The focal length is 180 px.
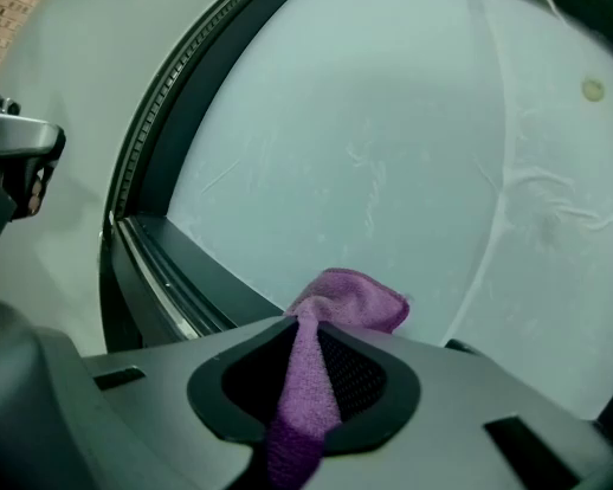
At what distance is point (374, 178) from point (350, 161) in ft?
0.084

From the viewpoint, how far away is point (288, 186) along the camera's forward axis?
165 mm

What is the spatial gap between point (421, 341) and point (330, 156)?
17.6cm

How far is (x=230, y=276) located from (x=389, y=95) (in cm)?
24.5

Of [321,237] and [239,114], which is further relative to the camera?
[239,114]

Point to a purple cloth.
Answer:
[344, 302]

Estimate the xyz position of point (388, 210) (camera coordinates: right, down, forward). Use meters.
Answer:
(0.064, -0.027, 0.130)

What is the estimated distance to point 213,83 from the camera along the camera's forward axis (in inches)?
8.25

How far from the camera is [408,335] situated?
124 millimetres

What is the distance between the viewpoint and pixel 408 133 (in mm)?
120

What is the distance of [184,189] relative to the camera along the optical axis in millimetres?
238

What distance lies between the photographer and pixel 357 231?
0.140m

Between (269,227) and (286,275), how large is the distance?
0.049 metres

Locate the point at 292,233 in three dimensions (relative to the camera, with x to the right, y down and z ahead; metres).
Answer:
(-0.013, -0.010, 0.163)

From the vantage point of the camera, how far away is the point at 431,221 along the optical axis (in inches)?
4.60

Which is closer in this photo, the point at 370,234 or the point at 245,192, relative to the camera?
the point at 370,234

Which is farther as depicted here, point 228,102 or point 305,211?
point 228,102

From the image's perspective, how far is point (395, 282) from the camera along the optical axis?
0.129 metres
